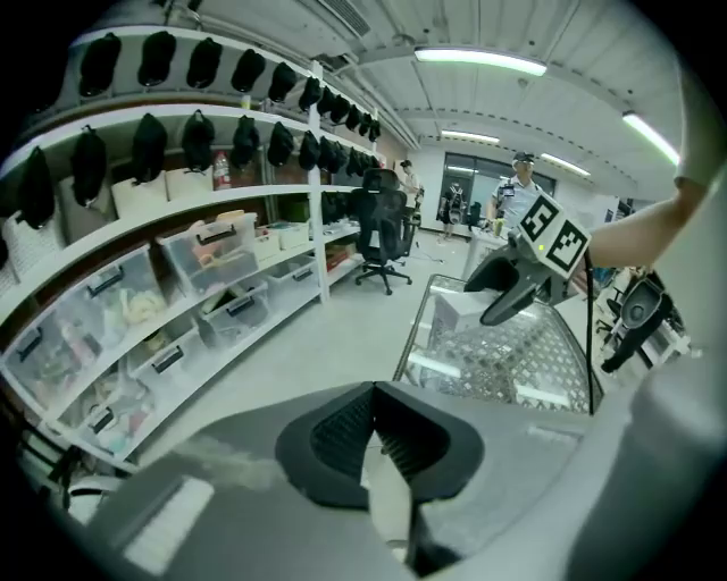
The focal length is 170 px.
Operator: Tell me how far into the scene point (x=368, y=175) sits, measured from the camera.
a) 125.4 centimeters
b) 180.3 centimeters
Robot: a)
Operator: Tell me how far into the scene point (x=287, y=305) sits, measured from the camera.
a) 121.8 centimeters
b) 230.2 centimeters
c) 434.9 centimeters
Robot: a)
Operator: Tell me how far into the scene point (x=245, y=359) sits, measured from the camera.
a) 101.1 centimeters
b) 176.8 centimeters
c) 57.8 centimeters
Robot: a)
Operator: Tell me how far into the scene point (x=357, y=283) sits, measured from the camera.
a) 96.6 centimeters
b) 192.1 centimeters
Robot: b)
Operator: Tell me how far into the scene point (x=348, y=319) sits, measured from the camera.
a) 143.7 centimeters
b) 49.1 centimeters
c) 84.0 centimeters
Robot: a)
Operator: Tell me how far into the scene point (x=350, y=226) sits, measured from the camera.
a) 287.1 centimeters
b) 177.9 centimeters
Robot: b)
